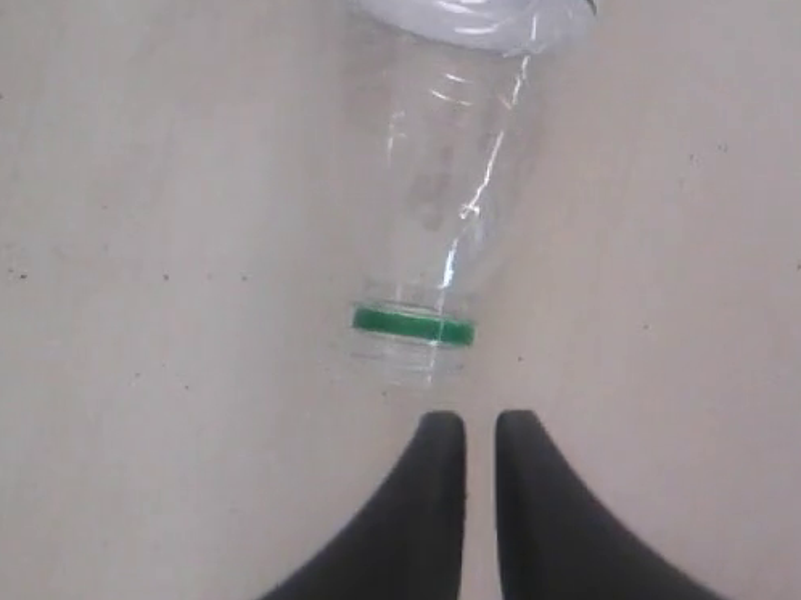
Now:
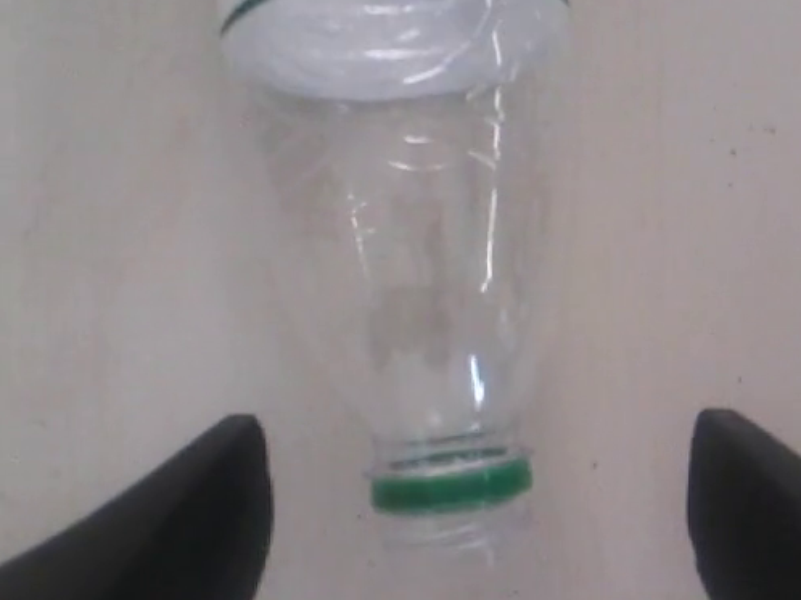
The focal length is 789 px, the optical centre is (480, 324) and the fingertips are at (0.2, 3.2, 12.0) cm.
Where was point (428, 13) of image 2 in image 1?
out of view
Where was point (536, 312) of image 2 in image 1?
[506, 230]
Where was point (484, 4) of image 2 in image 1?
out of view
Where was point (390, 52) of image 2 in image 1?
[455, 6]
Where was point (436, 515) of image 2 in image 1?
[397, 340]
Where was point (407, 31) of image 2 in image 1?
out of view
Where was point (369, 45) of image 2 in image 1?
out of view
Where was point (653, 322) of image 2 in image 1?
[593, 268]
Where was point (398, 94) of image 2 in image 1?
[452, 39]
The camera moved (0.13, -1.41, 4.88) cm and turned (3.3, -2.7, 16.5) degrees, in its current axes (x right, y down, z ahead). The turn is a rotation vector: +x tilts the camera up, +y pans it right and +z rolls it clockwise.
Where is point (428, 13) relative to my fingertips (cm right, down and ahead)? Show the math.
Same point in image 1: out of view, so can't triangulate
Depth ≈ 18.1 cm
Right of the camera = (x - centre x) * depth / focal length = (428 - 480) * 18.1 / 789 = -1.2 cm
Down from the camera = (y - centre y) * depth / focal length = (13 - 324) * 18.1 / 789 = -7.1 cm
Offset = (right, down, depth) - fingertips = (-1.2, -7.1, 18.1) - (0.2, 3.2, 12.0) = (-1.4, -10.3, 6.1) cm
Would closing now pinch that exact spot? no
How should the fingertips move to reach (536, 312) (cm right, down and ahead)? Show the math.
Same point in image 1: (506, 230)
Lens distortion: small
Corrected for the turn = (506, 230) rotated by (-3.3, 2.7, -16.5) degrees = (521, 266)
Shift in y = 266 - 312 = -46 px
Pixels from centre = 266 - 324 = -58 px
Depth = (focal length * move down - pixels from centre * move ahead) / shift = (789 * (-1.41) - (-58) * 4.88) / (-46) = (-1112.49 - (-283.04)) / (-46) = -829.45 / (-46) = 18.0 cm
Right of the camera = (x - centre x) * depth / focal length = (536 - 480) * 18.0 / 789 = 1.3 cm
Down from the camera = (y - centre y) * depth / focal length = (312 - 324) * 18.0 / 789 = -0.3 cm
Offset = (right, down, depth) - fingertips = (1.3, -0.3, 18.0) - (0.2, 3.2, 12.0) = (1.1, -3.5, 6.0) cm
Would closing now pinch that exact spot? no
